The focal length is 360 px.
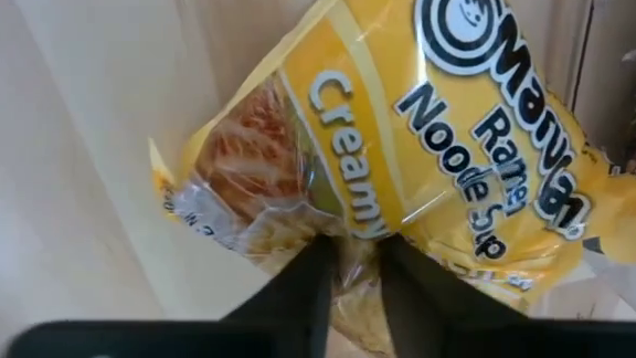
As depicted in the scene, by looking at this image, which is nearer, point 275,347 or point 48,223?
point 275,347

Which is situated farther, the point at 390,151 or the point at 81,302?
the point at 81,302

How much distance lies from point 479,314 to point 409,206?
0.035 metres

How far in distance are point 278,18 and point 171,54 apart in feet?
0.093

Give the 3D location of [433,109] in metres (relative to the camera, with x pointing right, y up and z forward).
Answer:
(0.026, 0.015, 0.079)

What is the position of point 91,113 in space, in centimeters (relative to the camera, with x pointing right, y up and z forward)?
(-5.8, 1.7, 9.2)

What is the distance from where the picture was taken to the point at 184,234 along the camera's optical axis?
0.110 metres

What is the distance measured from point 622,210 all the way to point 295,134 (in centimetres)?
10.7

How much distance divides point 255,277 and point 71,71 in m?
0.080

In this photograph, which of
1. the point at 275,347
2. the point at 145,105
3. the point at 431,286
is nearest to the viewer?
the point at 275,347

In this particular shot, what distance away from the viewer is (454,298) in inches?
2.55

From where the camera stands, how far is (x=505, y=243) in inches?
4.02

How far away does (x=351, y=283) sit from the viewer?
0.099 m

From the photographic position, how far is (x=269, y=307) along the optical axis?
60 mm

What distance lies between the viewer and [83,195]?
3.93 inches

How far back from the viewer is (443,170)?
0.284ft

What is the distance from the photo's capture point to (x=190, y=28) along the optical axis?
0.088 meters

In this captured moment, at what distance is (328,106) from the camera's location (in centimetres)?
7.7

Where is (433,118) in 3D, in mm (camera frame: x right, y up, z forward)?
(26, 14, 80)

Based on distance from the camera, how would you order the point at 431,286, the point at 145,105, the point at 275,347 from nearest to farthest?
the point at 275,347 → the point at 431,286 → the point at 145,105

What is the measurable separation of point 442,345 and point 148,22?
0.096 metres

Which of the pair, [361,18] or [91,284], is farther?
[91,284]
